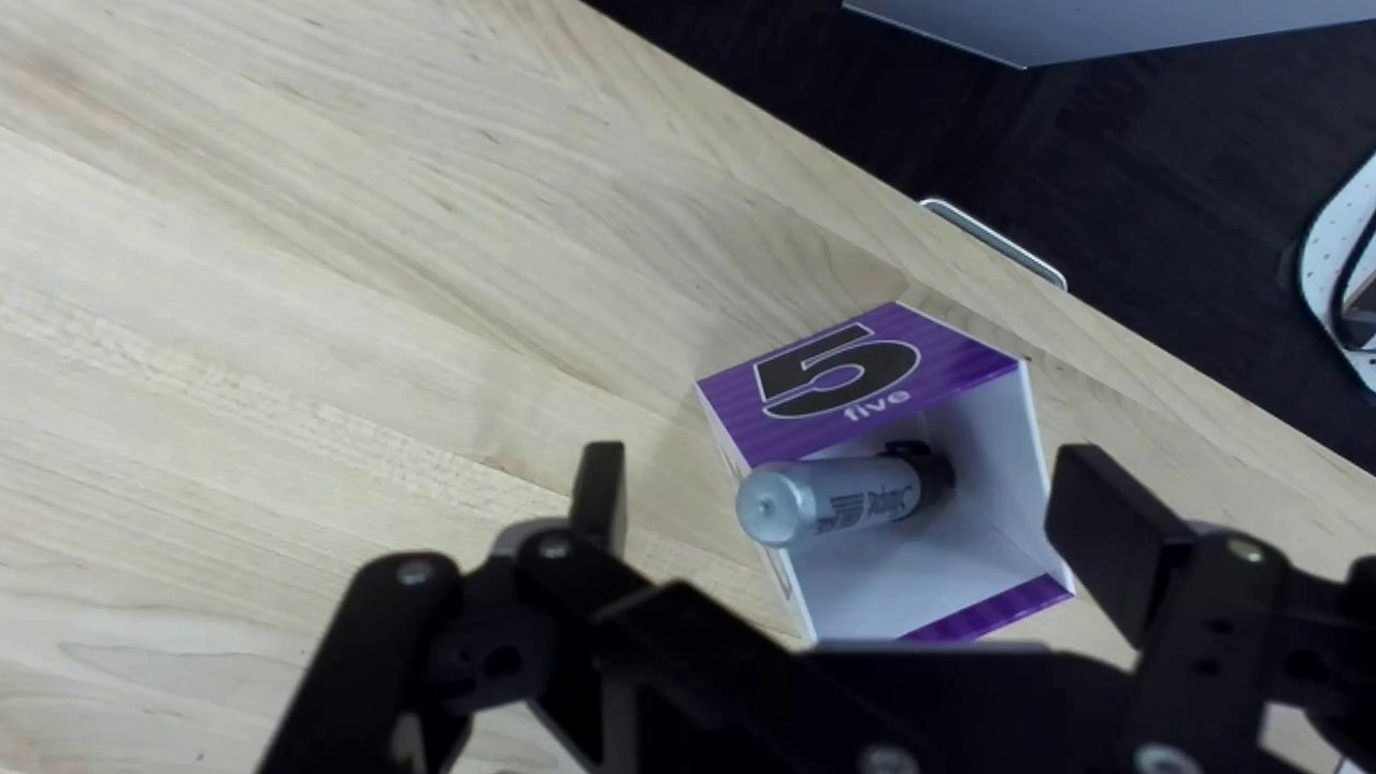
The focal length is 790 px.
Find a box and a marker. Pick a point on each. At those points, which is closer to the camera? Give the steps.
Box: pixel (886, 380), depth ≈ 22.8 cm
Marker: pixel (810, 498), depth ≈ 18.4 cm
Depths: 18.4 < 22.8
Answer: marker
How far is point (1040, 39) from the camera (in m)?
0.95
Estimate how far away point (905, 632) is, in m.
0.24
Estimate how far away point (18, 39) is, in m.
0.22
